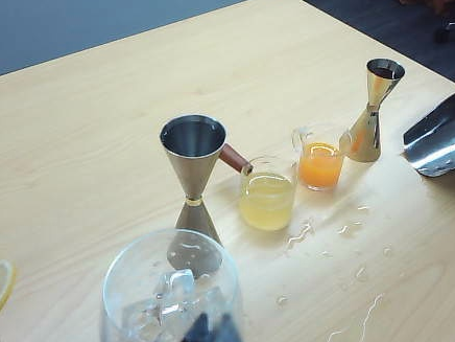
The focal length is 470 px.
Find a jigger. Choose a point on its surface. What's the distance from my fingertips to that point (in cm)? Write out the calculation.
Where the fingertips would meet: at (212, 333), depth ~ 9.5 cm
Jigger: at (385, 71), depth ~ 54.1 cm
Ahead = object depth - fingertip depth = 54.1 - 9.5 = 44.6 cm
Right of the fingertips ~ 15.4 cm
Down from the fingertips ~ -12.0 cm
Total distance = sqrt(ahead**2 + right**2 + down**2) = sqrt(44.6**2 + 15.4**2 + (-12.0)**2) = 48.7 cm
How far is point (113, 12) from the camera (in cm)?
199.1
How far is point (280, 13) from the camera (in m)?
0.891
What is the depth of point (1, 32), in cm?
172.2
